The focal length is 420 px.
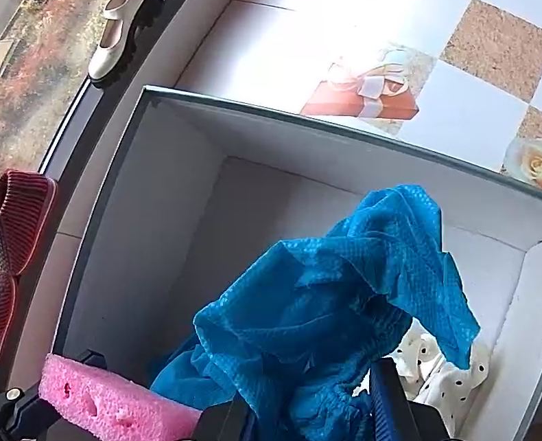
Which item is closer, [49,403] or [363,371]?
[363,371]

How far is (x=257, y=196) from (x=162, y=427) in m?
0.165

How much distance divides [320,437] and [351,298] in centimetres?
3.6

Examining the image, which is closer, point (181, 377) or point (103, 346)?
point (181, 377)

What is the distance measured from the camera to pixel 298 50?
3.028ft

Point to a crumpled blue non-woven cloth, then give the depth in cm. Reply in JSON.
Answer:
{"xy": [317, 342], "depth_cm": 10.5}

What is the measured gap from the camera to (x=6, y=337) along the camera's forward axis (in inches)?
33.39

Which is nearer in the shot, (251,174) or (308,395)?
(308,395)

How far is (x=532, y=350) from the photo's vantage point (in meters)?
0.135

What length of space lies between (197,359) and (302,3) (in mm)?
976

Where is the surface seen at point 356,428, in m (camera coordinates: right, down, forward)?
(0.021, 0.053, 0.098)

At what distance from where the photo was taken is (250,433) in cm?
8.5

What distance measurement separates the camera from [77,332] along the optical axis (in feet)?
0.628

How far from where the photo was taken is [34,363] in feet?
3.163

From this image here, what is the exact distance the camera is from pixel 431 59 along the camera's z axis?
24.5 cm

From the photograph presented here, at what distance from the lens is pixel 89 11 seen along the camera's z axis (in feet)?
6.115

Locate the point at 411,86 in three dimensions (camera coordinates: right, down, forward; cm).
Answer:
(8.6, -8.6, 24.6)

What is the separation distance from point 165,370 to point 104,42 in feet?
2.786
